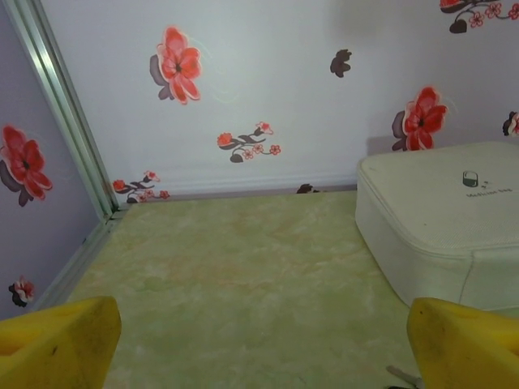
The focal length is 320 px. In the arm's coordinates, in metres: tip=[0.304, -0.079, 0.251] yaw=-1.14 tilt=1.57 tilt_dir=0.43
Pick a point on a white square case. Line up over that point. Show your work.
White square case: at (446, 219)
Where the gripper would land: below the picture
Offset right in the picture: about 0.191 m
Offset up in the picture: about 0.224 m
Picture right, in the arm's axes = (cos(yaw), sin(yaw)) = (cos(-1.14), sin(-1.14)) = (0.418, -0.909)
Picture up, in the arm's axes = (-sin(yaw), cos(yaw)) = (0.909, 0.418)
Move = offset right * picture right + offset up * picture up = 0.191 * (0.418, -0.909) + 0.224 * (0.909, 0.418) = (0.283, -0.080) m
Goal = tip + move = (0.304, -0.079) + (0.283, -0.080) = (0.587, -0.159) m
Length of the move = sqrt(0.283^2 + (-0.080)^2) = 0.294 m
Already lined up (within 0.02 m)? 0.294 >= 0.02, so no
